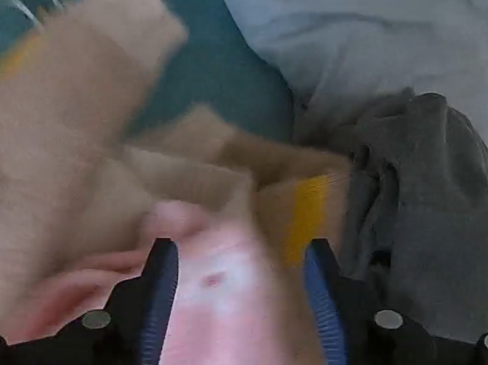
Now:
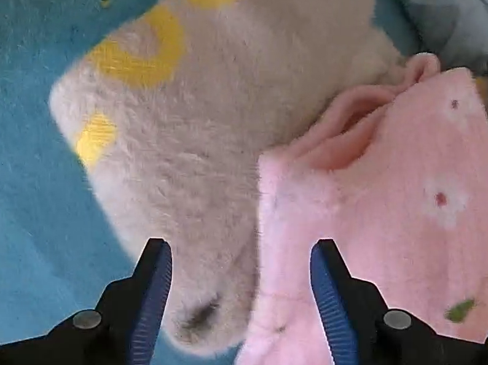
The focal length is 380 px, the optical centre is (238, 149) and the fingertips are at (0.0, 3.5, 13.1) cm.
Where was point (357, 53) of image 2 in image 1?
[90, 203]
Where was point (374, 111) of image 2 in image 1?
[88, 300]
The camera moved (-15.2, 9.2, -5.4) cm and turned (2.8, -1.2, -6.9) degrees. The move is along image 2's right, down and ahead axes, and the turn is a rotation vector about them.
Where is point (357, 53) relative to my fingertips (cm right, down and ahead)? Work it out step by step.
In image 1: (90, 203)
Lens distortion: small
With the camera's turn undone = (90, 203) rotated by (-2.8, 1.2, 6.9) degrees = (92, 204)
Shift in x = 92 − 357 = -265 px
Pixels from centre = 92 − 238 = -146 px
Depth = (focal length × move right − pixels from centre × move ahead) ÷ shift = (380 × (-15.2) − (-146) × (-5.4)) ÷ (-265) = (-5776 − 788.4) ÷ (-265) = -6564.4 ÷ (-265) = 24.8 cm
Right of the camera ≈ 8.2 cm
Down from the camera ≈ -6.7 cm
From the fingertips = (right, down, depth) − fingertips = (8.2, -6.7, 24.8) − (0.0, 3.5, 13.1) = (8.2, -10.2, 11.7) cm
Between the fingers? no
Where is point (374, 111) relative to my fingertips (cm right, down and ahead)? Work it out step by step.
In image 1: (88, 300)
Lens distortion: too large to triangulate
Depth ≈ 19.9 cm
Right of the camera ≈ 7.5 cm
Down from the camera ≈ -2.1 cm
From the fingertips = (right, down, depth) − fingertips = (7.5, -2.1, 19.9) − (0.0, 3.5, 13.1) = (7.5, -5.6, 6.8) cm
Between the fingers? no
